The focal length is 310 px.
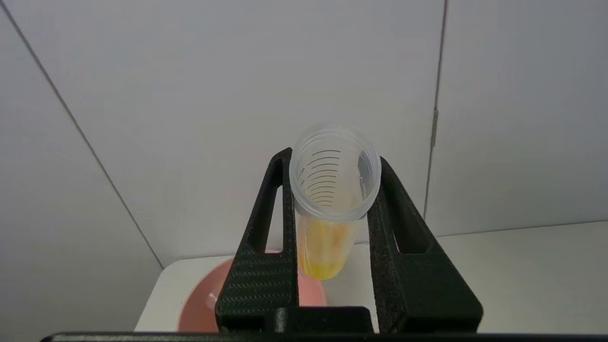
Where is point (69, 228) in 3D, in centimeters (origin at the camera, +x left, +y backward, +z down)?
(32.4, -42.4, 8.4)

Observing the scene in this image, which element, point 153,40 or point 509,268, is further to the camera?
point 509,268

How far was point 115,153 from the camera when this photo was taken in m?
0.36

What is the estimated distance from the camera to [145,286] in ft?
1.66

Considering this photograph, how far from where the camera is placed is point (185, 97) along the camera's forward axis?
0.32 meters

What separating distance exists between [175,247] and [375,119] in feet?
1.12

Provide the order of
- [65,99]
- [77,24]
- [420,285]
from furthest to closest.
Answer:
1. [65,99]
2. [77,24]
3. [420,285]

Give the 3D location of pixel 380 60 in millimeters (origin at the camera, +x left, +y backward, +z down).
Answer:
(-78, -302, -107)

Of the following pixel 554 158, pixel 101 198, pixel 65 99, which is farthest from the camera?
pixel 101 198

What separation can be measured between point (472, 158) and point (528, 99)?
8.3 cm

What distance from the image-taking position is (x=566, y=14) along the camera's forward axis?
27.9 cm

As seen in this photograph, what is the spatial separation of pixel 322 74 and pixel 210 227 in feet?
0.86

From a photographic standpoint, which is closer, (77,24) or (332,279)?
(77,24)

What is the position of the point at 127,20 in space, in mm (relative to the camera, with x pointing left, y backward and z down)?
(162, -283, -138)

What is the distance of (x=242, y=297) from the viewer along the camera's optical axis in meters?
0.07

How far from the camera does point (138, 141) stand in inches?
13.87

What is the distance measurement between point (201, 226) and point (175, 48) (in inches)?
9.47

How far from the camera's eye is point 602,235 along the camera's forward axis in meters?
0.39

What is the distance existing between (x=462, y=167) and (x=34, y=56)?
0.48 metres

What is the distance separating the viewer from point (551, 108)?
32.9cm

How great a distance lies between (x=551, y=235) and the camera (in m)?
0.40

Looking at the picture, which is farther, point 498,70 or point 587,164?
point 587,164

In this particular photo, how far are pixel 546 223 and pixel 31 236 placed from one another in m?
0.73
